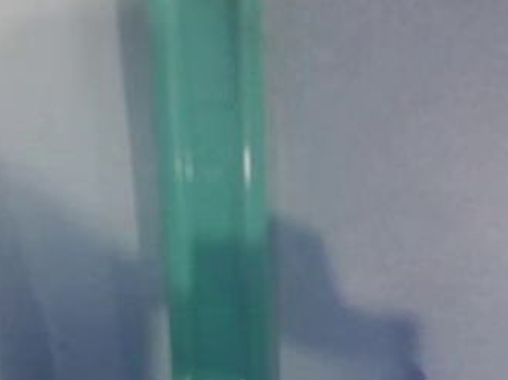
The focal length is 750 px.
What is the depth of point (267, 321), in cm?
11.1
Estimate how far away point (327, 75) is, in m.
0.11
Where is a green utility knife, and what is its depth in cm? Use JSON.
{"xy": [203, 3], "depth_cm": 9.6}
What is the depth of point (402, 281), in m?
0.12
